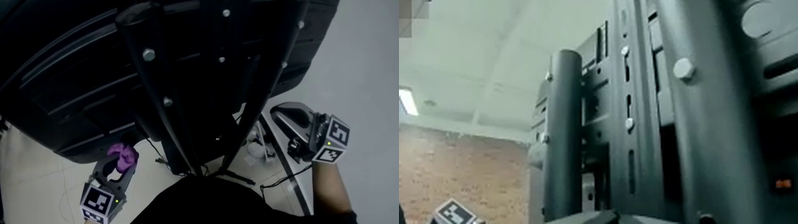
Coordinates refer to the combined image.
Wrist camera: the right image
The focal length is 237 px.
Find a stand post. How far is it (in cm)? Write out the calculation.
Position in the image: (694, 90)
Edges: (672, 97), (744, 88)
Apparent size = √((744 − 672)² + (97 − 88)²) = 73 px
Physical size ≈ 4.6 cm
Distance from the camera = focal length × physical size / apparent size = 237 × 4.6 / 73 = 14.9 cm
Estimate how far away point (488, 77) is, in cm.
301.2
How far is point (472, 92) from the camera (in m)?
3.327
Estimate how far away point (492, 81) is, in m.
3.056
